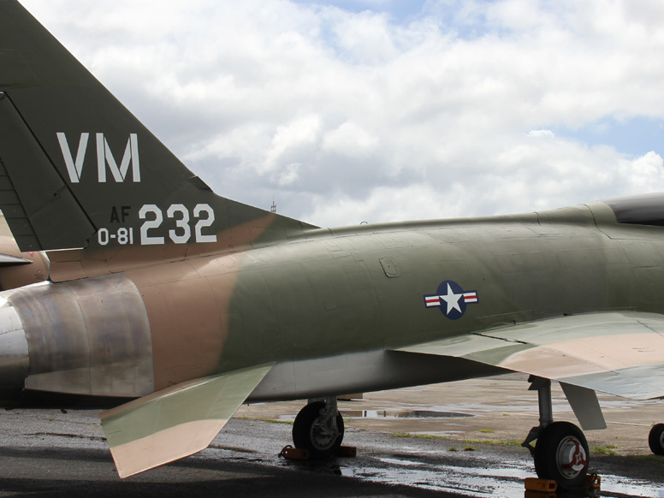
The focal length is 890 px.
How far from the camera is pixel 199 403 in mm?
8845

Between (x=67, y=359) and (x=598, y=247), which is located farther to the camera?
(x=598, y=247)

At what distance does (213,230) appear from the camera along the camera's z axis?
10.4 m

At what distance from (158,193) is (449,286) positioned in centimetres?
383

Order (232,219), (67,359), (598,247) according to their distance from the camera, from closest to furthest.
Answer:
(67,359) → (232,219) → (598,247)

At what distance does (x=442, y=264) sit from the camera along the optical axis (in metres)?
11.5

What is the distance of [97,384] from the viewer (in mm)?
8946

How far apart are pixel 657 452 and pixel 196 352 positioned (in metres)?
8.05

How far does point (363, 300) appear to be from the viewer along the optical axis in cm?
1067

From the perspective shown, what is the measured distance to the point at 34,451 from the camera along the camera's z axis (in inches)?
532

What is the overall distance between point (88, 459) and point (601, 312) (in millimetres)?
7546

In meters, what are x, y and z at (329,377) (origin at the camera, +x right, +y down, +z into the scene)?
(-0.03, 1.51, 10.39)

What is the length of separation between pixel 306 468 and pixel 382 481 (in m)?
1.46

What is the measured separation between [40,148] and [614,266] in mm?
7835

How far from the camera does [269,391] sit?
992 centimetres

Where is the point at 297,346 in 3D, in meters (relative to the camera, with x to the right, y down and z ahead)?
(-0.40, 1.12, 10.17)

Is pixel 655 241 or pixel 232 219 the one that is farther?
pixel 655 241

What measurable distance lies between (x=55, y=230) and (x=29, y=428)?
28.8 feet

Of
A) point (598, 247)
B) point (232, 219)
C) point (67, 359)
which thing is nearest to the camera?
point (67, 359)

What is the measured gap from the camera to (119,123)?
9.91 metres

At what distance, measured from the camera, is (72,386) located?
8.84m

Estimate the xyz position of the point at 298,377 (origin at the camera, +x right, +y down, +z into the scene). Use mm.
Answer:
(-386, 1477, 10159)
